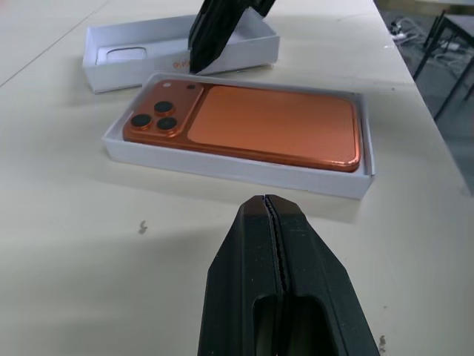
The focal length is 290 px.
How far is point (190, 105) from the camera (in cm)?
21.7
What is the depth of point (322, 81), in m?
0.295
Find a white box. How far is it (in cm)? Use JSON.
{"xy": [222, 165], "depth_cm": 19.0}
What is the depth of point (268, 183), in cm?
19.3
